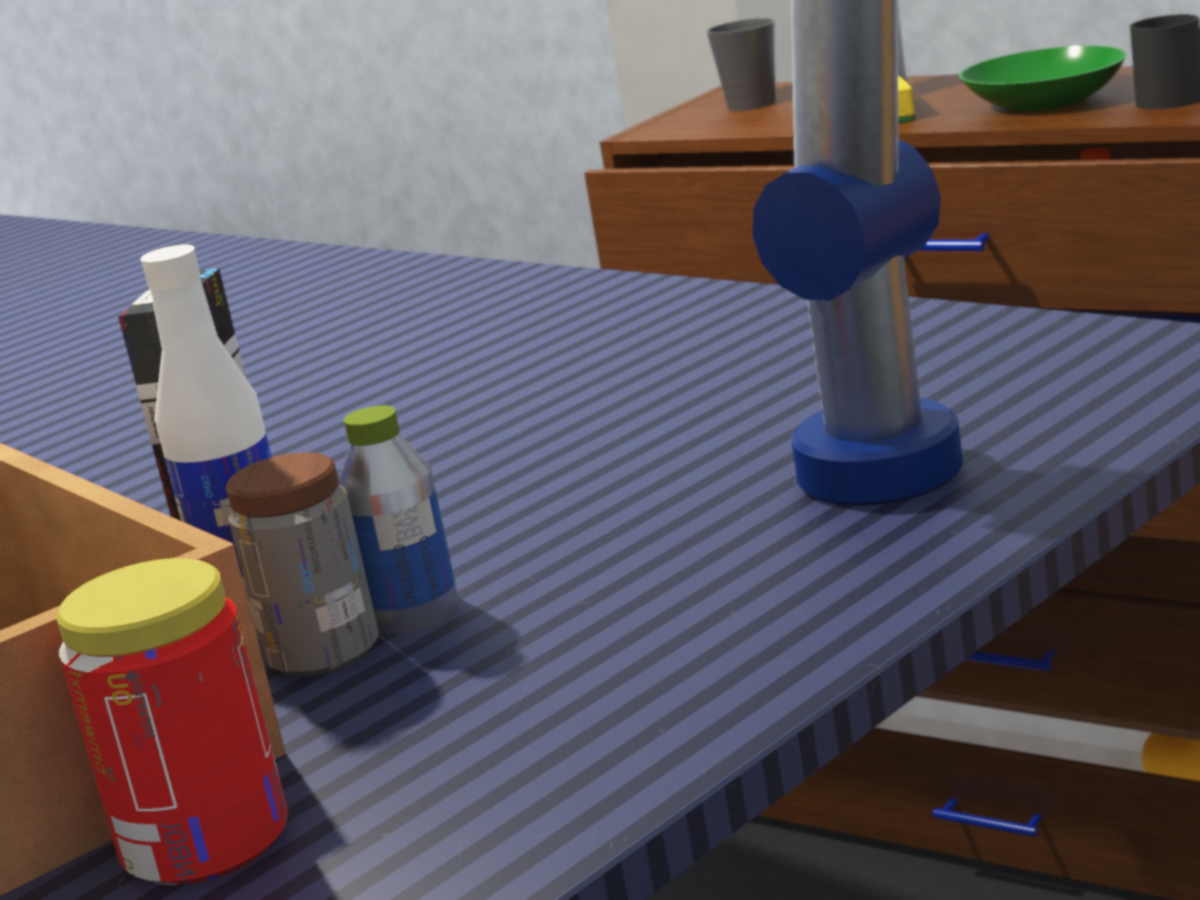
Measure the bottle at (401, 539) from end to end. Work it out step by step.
True size ≈ 13.2 cm
Opposite edges: (367, 408), (425, 627)
Apparent size = √((425 - 367)² + (627 - 408)²) = 227 px
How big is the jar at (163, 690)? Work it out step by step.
True size ≈ 15.1 cm
Opposite edges: (128, 566), (217, 877)
Apparent size = √((217 - 128)² + (877 - 566)²) = 323 px
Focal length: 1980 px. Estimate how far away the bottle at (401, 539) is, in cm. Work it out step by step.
Depth = focal length × true size / apparent size = 1980 × 13.2 / 227 = 115.1 cm
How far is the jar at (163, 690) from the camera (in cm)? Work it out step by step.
Depth = focal length × true size / apparent size = 1980 × 15.1 / 323 = 92.6 cm
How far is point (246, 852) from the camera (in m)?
0.922
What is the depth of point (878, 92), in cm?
113.2
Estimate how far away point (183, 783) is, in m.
0.898
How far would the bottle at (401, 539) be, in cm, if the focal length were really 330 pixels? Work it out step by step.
Depth = focal length × true size / apparent size = 330 × 13.2 / 227 = 19.2 cm
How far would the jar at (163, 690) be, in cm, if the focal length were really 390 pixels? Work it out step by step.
Depth = focal length × true size / apparent size = 390 × 15.1 / 323 = 18.2 cm
